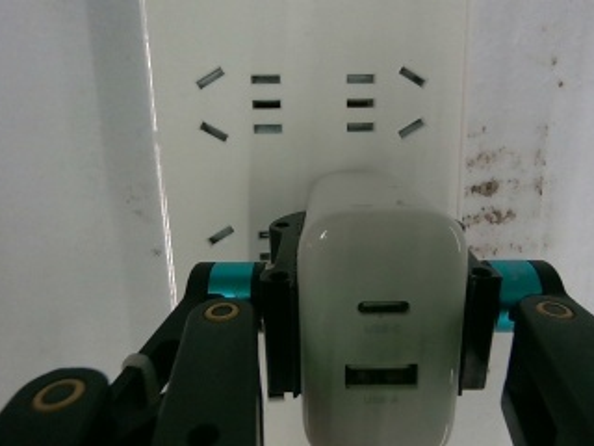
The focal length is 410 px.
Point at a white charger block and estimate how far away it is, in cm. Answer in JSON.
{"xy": [383, 246], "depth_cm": 6.9}
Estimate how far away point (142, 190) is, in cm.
13.6
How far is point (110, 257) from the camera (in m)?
0.140
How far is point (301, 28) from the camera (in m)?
0.104
